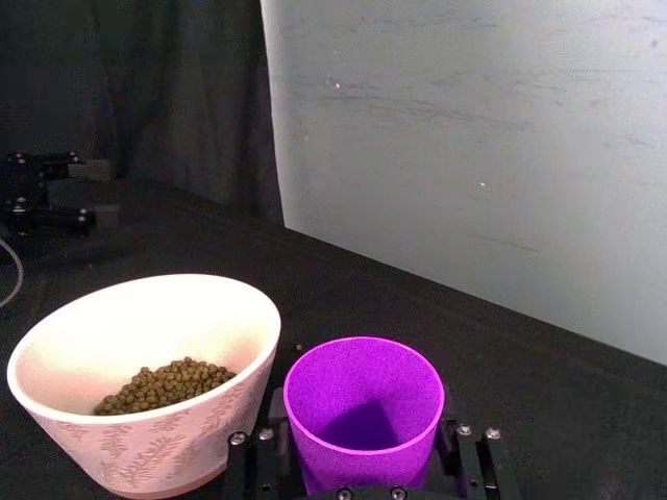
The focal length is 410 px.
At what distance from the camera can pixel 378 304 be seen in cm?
40.6

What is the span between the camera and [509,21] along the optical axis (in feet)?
1.91

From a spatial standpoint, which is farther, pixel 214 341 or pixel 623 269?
pixel 623 269

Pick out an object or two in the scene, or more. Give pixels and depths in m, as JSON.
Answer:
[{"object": "bowl", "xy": [157, 438], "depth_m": 0.172}]

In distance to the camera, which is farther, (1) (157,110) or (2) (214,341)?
(1) (157,110)

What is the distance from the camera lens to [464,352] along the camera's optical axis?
1.121 feet

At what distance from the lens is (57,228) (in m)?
0.32

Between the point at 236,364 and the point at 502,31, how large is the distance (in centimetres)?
59.3

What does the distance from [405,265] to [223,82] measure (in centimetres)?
52.8

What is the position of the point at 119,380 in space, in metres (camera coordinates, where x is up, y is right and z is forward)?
(-0.084, -0.137, 0.262)

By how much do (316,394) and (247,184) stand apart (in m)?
0.79

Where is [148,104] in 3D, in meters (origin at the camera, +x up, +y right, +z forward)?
(0.290, -0.365, 0.808)

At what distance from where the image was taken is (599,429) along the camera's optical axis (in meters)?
0.27

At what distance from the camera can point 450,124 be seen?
68.2 centimetres

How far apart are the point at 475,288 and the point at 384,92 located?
0.39 m

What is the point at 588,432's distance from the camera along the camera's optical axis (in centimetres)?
26.4

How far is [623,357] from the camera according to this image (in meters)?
0.33

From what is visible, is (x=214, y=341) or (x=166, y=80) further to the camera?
(x=166, y=80)
